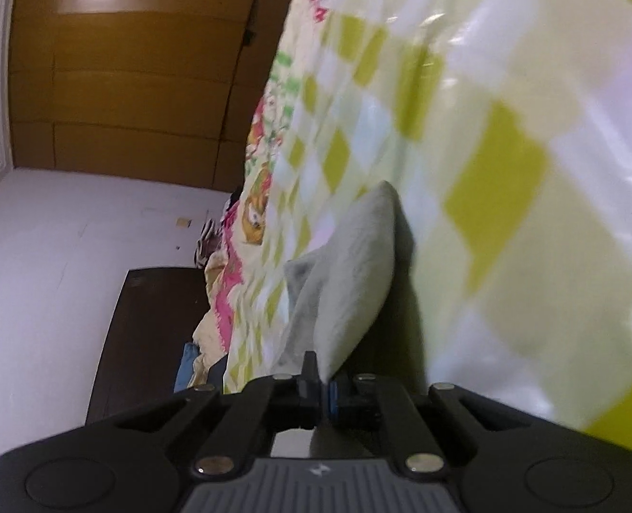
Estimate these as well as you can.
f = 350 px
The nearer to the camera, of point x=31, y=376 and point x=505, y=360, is point x=505, y=360.
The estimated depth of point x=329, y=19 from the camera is 0.423 m.
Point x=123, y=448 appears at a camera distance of 0.053 m.
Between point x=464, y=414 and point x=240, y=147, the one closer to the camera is point x=464, y=414.
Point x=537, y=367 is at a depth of 0.080 m.
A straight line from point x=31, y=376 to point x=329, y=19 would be 1.780 m long.
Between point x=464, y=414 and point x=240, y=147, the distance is 2.535 m.
